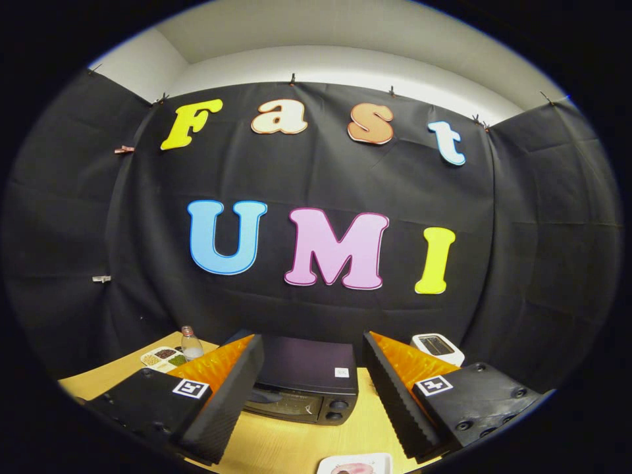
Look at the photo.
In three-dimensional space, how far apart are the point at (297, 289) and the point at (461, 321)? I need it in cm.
76 cm
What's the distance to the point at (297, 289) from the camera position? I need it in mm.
752 mm
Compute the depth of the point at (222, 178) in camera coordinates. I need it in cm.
79 cm
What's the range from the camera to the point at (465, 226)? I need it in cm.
77 cm
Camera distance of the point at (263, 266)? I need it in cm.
76 cm
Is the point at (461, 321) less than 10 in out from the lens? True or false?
False
